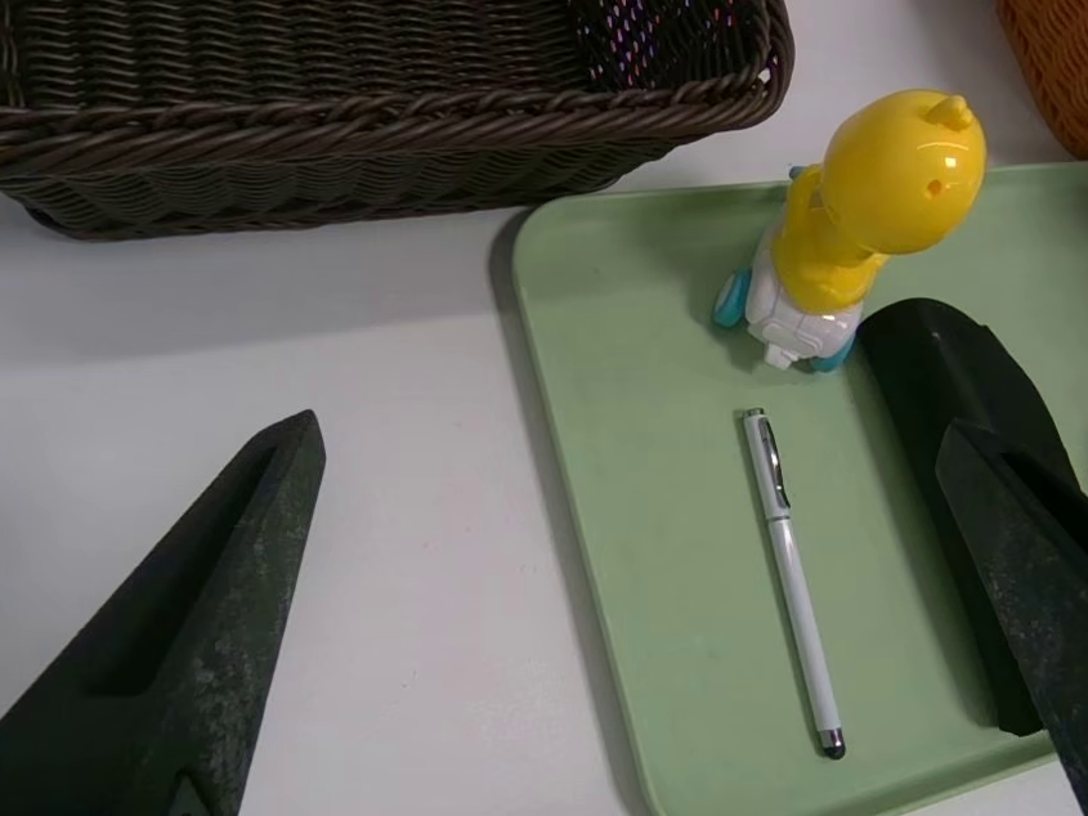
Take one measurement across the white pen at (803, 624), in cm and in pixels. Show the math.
Real span ≈ 13.8 cm
Opposite edges: (753, 410), (834, 758)
Apparent span = √((834 − 753)² + (758 − 410)²) = 357 px
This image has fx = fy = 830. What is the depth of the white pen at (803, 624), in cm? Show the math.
Depth = focal length × real span / apparent span = 830 × 13.8 / 357 = 32.1 cm
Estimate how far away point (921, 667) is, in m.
0.331
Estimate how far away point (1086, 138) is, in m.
0.435
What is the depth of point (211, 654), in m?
0.081
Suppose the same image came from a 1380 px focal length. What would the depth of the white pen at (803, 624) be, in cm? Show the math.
Depth = focal length × real span / apparent span = 1380 × 13.8 / 357 = 53.3 cm
